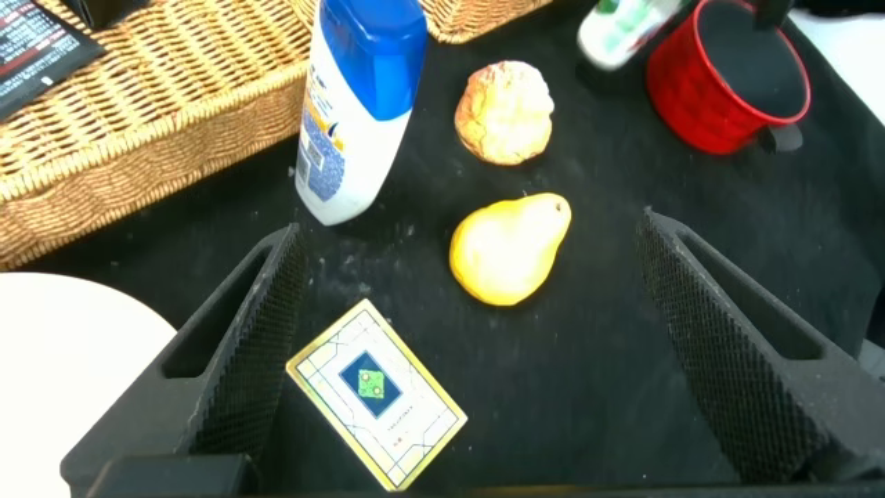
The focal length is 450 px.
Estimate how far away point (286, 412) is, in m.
0.25
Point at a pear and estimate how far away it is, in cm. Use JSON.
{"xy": [508, 237], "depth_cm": 27.7}
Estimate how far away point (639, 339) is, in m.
0.35
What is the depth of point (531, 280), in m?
0.29
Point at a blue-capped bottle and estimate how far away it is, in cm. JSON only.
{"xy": [369, 32], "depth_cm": 15.6}
